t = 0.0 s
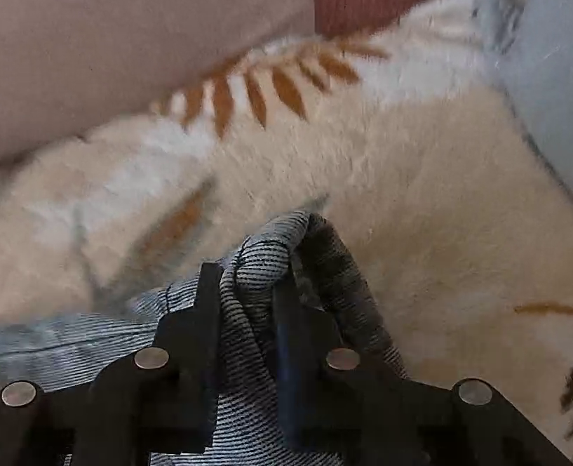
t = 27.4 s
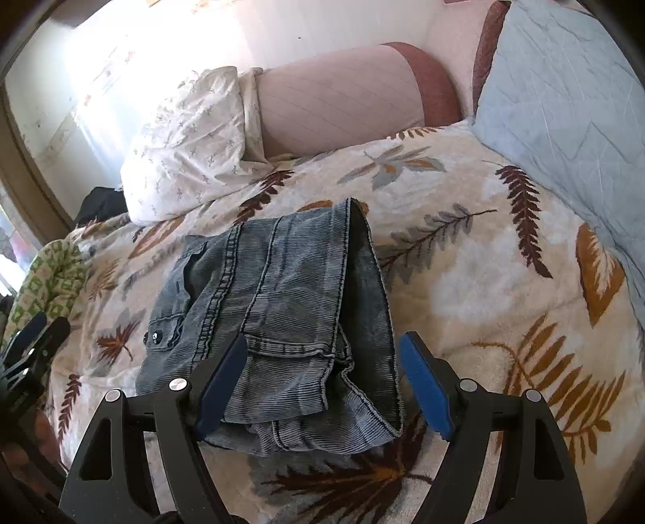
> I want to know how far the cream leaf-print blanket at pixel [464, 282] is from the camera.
Approximately 19.2 cm
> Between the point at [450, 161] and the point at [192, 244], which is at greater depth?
The point at [450, 161]
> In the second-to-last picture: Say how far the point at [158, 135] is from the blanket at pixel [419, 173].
Approximately 13.7 cm
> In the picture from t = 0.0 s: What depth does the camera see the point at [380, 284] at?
Approximately 17.5 cm
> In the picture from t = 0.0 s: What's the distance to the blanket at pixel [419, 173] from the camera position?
Approximately 19.6 cm
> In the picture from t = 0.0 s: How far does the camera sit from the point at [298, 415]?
Approximately 7.2 cm
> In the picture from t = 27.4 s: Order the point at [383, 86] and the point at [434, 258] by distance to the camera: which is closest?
The point at [434, 258]
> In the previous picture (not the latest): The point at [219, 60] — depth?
Approximately 23.6 cm
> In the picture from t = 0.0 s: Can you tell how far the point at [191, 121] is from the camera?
Approximately 22.3 cm
